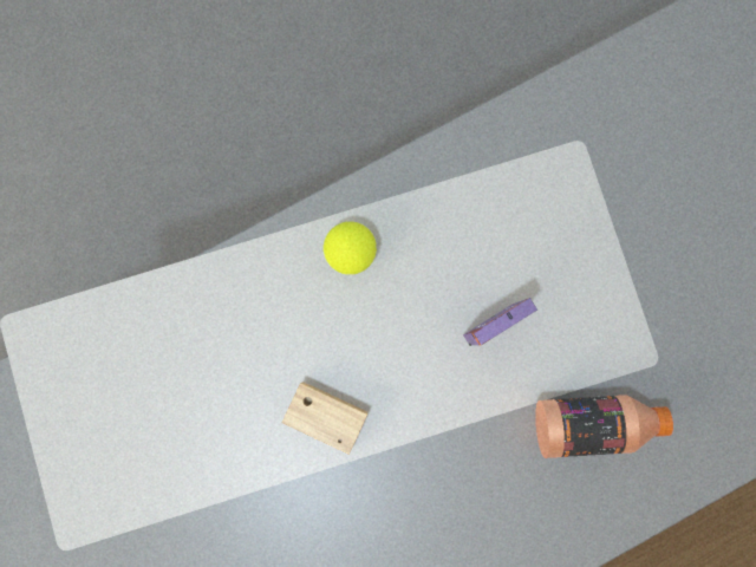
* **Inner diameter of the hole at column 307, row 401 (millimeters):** 10 mm
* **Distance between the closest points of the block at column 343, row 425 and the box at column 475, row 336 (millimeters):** 131 mm
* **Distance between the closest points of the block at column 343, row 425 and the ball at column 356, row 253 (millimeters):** 122 mm
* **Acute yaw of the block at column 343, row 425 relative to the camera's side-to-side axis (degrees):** 25 degrees
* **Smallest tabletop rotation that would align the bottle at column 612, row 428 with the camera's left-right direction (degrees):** 4 degrees
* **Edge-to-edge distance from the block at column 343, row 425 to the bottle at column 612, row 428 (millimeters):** 179 mm
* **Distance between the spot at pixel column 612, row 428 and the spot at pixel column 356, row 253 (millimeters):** 310 mm
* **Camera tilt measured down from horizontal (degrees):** 85 degrees
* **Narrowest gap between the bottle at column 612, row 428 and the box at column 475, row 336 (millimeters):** 84 mm
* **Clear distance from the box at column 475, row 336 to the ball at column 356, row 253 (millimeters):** 124 mm
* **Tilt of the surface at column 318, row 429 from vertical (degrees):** 90 degrees
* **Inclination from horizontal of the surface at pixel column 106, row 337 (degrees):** 0 degrees
